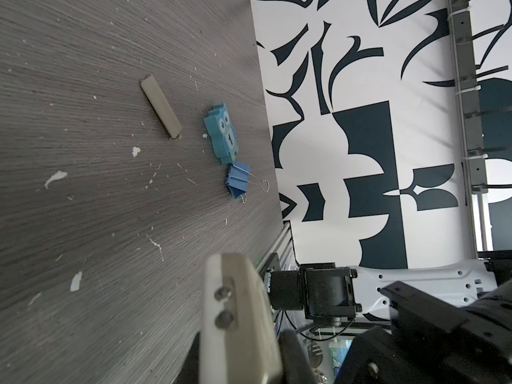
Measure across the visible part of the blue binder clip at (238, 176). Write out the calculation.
Actual size ~ 5.0 cm
Edges: (233, 196), (242, 163)
Size in the image = sqrt((242 - 233)**2 + (196 - 163)**2) = 34 px
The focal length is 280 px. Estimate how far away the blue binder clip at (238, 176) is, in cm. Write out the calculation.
Distance from the camera = focal length * actual size / size in the image = 280 * 5.0 / 34 = 41.2 cm
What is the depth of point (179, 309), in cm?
26.7
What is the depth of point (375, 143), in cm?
69.6
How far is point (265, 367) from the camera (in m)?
0.07
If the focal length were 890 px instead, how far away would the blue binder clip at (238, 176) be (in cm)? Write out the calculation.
Distance from the camera = focal length * actual size / size in the image = 890 * 5.0 / 34 = 130.9 cm
